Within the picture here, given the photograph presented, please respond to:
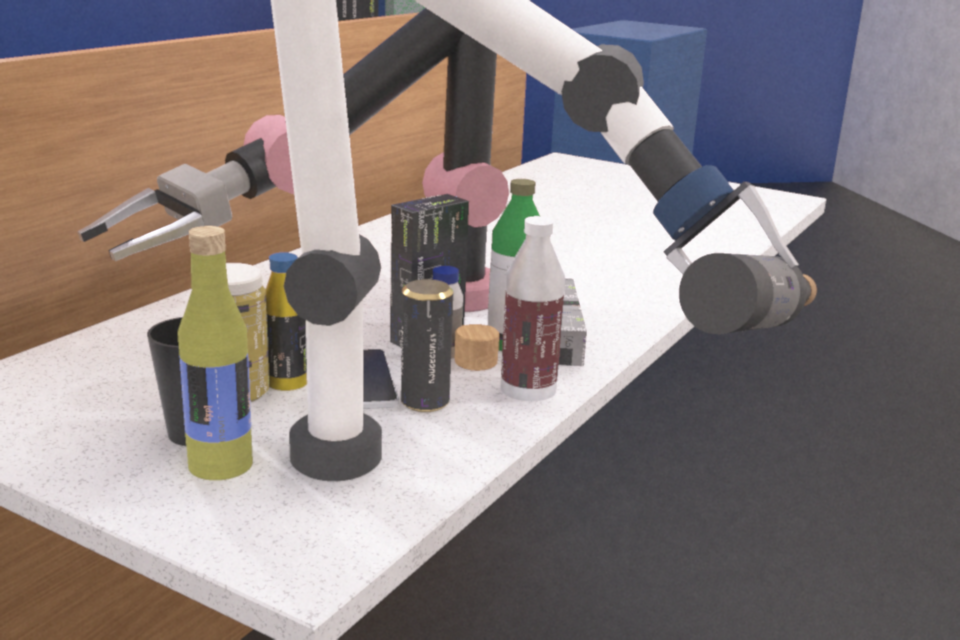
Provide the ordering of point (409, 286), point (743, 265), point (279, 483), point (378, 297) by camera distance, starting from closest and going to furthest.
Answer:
point (743, 265)
point (279, 483)
point (409, 286)
point (378, 297)

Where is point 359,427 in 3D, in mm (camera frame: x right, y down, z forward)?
(-114, 101, 974)

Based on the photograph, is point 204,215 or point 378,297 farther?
point 378,297

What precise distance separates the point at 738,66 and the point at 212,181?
410.4 cm

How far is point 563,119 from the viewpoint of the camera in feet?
11.075

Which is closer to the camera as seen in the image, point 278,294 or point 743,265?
point 743,265

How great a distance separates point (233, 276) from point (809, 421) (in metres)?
2.029

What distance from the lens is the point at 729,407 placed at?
277.8 cm

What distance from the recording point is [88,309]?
1.376 meters

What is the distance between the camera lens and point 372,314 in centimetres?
134.8

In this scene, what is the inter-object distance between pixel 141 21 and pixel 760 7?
2742mm

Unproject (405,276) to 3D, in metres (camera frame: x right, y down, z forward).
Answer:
(-0.087, -0.051, 1.212)

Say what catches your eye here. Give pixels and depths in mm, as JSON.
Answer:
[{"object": "bottle", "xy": [533, 316], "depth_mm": 1094}]

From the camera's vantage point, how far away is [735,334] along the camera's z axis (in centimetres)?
326.1

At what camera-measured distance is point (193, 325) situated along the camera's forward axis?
2.961ft

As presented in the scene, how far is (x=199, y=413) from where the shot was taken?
92.8cm

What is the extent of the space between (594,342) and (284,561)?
0.568 m

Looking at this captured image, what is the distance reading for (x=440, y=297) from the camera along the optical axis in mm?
1049
